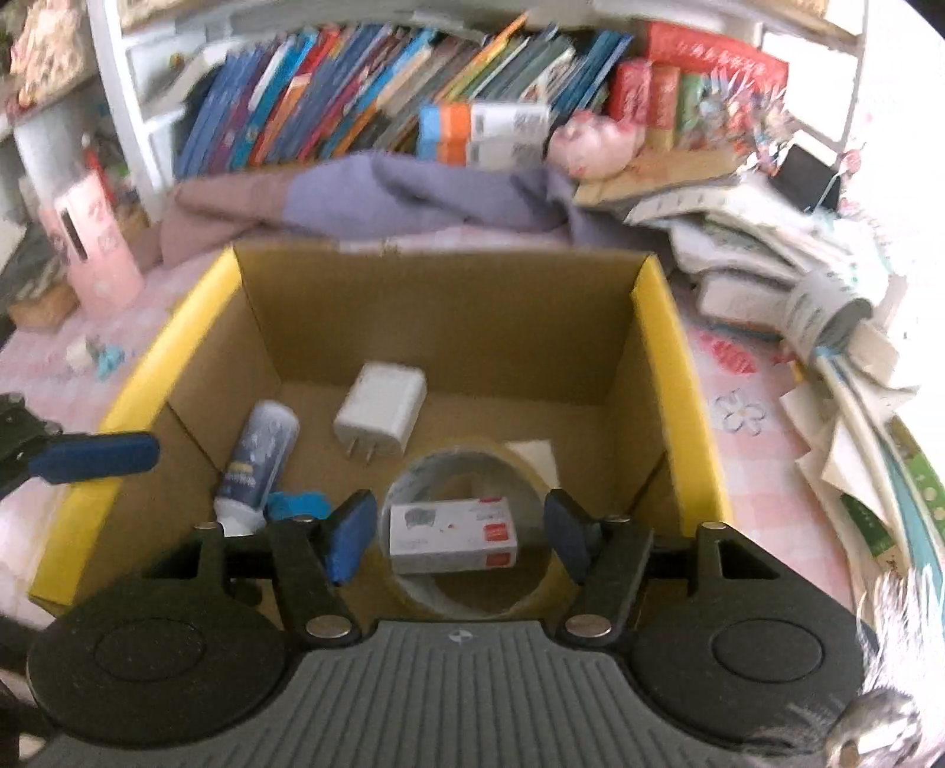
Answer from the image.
**Question:** Measure the width of the white charger near [378, 412] from the image.
1. 0.07m
2. 0.05m
**Answer:** 2

**Question:** Quick one: the white charger near [378, 412] or the small carton near [471, 534], which is farther out from the camera?
1. the white charger
2. the small carton
**Answer:** 1

**Question:** Could you tell me how far apart the white charger near [378, 412] and the small carton near [471, 534] really are?
1. 0.26m
2. 0.12m
**Answer:** 2

